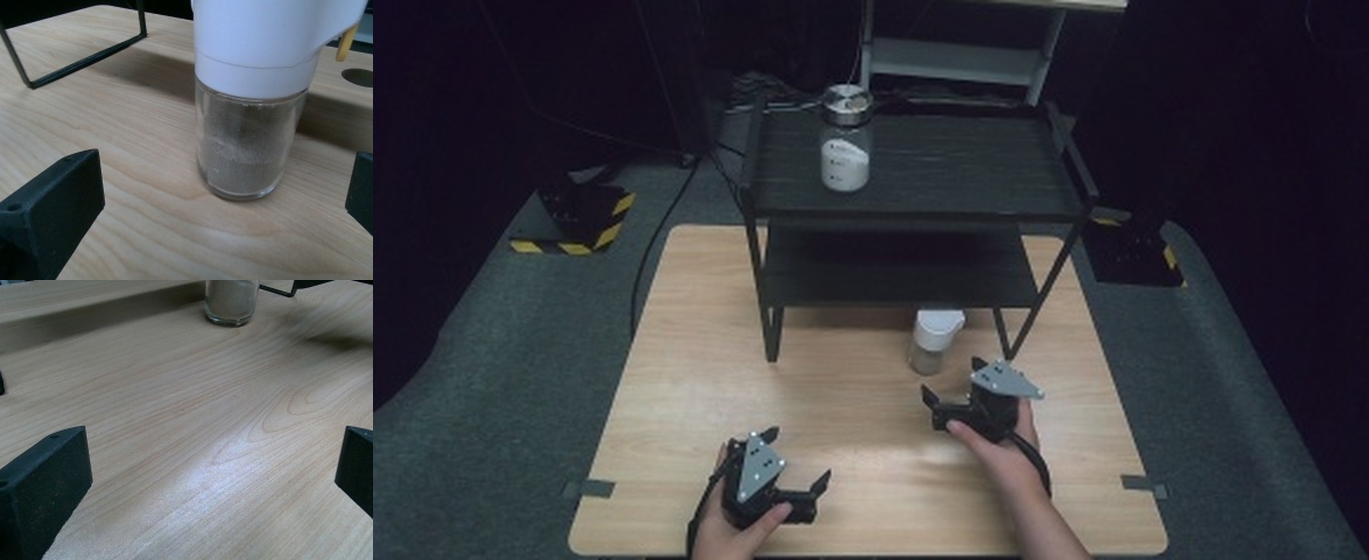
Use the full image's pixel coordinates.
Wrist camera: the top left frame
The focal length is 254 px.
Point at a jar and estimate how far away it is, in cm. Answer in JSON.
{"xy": [252, 116], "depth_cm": 11.4}
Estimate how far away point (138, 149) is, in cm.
18.3
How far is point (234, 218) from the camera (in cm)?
14.2
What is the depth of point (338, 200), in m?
0.152
